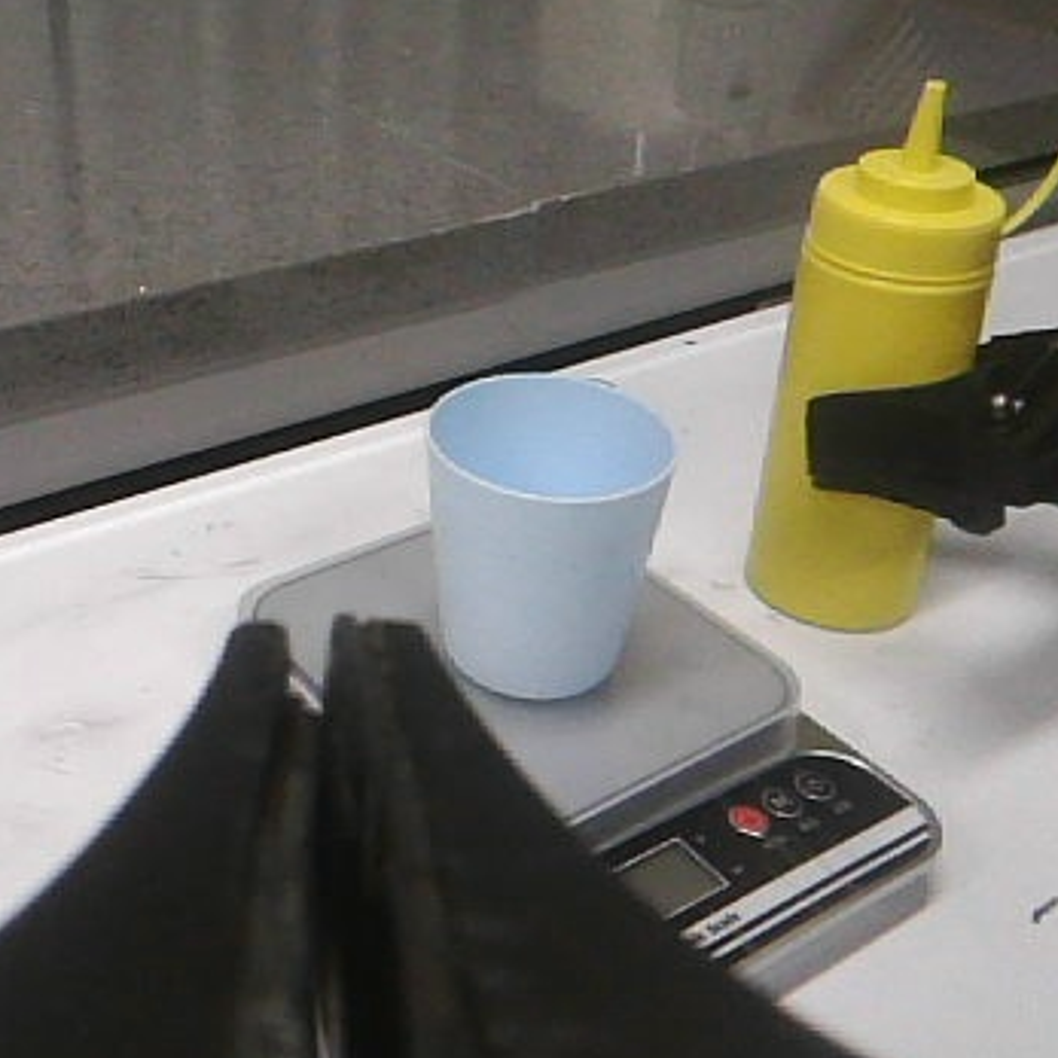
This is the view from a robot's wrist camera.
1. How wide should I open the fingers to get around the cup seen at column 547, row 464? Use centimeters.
6.5 cm
